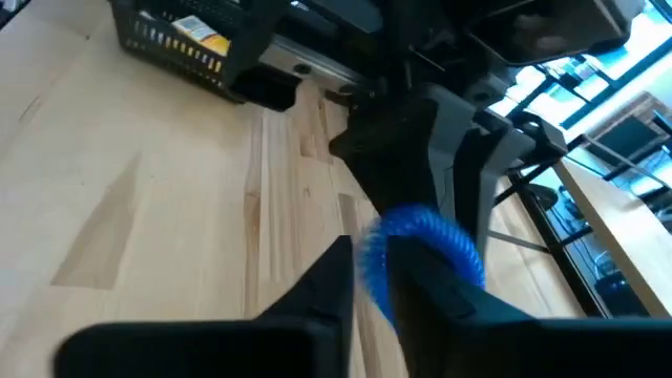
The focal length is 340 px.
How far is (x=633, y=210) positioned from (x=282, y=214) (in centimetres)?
41.8

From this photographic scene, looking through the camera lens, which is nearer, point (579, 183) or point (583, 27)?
point (583, 27)

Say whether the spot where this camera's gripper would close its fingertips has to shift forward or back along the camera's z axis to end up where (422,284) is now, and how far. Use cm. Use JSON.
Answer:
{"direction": "back", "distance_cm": 3.7}

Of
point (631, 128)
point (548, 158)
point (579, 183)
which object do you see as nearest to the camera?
point (548, 158)

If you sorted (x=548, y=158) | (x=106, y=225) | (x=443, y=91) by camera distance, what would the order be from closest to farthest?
(x=443, y=91) < (x=548, y=158) < (x=106, y=225)

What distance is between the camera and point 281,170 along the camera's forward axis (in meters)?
0.353

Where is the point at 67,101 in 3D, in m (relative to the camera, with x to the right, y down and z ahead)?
(-0.224, -0.071, 0.273)

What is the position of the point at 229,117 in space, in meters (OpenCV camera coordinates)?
(-0.121, -0.076, 0.361)

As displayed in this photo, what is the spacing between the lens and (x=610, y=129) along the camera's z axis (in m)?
2.844

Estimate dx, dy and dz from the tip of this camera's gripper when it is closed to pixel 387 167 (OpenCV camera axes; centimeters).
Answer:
(0.9, -2.8, 3.7)

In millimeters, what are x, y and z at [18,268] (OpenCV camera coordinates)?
(-186, 46, 193)

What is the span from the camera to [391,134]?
0.135 m

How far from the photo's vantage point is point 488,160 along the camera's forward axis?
14.8 cm

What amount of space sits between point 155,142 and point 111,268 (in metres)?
0.120

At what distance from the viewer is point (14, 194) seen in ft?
0.702

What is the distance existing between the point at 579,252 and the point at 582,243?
19 mm

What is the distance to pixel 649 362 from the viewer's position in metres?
0.037

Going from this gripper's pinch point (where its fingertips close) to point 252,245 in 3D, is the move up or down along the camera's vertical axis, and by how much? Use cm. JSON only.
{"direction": "down", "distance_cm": 2.8}

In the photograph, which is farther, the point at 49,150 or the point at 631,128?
the point at 631,128

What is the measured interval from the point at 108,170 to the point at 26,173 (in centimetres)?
4.6

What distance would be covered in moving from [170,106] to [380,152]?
265mm

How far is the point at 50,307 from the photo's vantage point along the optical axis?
19.0 centimetres

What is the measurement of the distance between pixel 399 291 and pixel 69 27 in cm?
40.3

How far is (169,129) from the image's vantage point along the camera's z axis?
0.310 m

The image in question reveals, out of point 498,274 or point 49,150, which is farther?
point 498,274

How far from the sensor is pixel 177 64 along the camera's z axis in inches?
13.48

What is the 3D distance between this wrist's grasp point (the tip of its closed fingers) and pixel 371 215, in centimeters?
27.5
